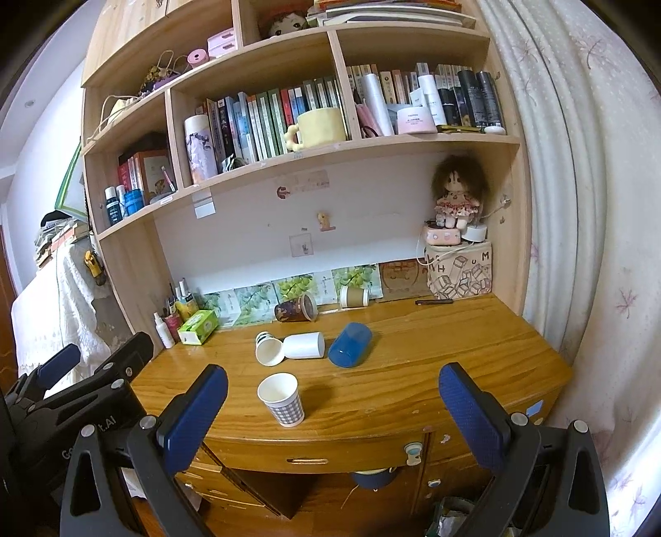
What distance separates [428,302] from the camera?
2.290 feet

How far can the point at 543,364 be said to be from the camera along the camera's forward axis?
0.37m

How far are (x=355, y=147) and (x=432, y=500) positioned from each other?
3.106ft

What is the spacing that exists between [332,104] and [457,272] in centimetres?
55.0

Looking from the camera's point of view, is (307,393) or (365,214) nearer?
(307,393)

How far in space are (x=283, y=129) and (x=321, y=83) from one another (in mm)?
154

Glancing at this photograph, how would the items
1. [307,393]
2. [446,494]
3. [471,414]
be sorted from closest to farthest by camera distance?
1. [471,414]
2. [307,393]
3. [446,494]

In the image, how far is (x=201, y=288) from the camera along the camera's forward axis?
34.19 inches

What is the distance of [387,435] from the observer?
0.36 meters

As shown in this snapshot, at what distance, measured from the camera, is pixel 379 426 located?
0.38m

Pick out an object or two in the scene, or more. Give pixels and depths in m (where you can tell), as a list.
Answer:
- white paper cup (269, 354): 0.587 m
- checked paper cup (282, 399)
- small tan cup (353, 296): 0.744 m
- blue plastic cup (349, 345): 0.521 m
- dark brown cup (296, 309): 0.717 m
- curtain (599, 248)

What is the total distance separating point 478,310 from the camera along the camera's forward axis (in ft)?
2.02

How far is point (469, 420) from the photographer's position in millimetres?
80

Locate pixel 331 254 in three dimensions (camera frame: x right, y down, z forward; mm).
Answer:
(-8, -115, 800)

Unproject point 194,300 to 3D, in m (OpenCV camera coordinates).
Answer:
(-0.510, 0.035, 0.831)

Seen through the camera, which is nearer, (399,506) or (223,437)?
(223,437)

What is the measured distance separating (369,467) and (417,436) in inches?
5.53

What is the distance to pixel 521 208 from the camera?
1.484 feet
